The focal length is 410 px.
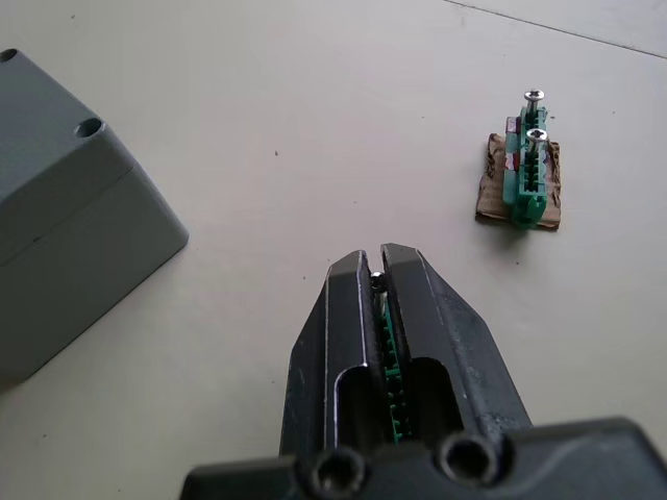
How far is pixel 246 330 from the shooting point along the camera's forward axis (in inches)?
5.04

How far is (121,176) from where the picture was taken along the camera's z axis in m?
0.113

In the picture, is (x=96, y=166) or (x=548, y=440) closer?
(x=548, y=440)

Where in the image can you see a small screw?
(373, 275)

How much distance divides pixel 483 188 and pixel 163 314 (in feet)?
0.401

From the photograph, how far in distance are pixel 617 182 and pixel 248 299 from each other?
140 millimetres

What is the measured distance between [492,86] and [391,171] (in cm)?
7.0

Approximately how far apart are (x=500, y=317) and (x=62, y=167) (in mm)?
129

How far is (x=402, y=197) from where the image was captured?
0.152 m

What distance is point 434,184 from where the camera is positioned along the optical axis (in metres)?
0.155

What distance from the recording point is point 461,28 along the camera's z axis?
0.687 feet

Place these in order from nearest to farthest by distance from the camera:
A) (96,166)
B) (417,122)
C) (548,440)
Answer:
(548,440) → (96,166) → (417,122)

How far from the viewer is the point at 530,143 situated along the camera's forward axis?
5.34 inches

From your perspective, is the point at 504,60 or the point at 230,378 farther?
the point at 504,60

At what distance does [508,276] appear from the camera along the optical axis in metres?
0.131

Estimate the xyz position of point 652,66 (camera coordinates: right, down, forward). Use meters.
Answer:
(0.149, -0.085, 0.185)

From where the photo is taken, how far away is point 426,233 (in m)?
0.143

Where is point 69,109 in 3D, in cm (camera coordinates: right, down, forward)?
(-7.2, -3.8, 10.8)
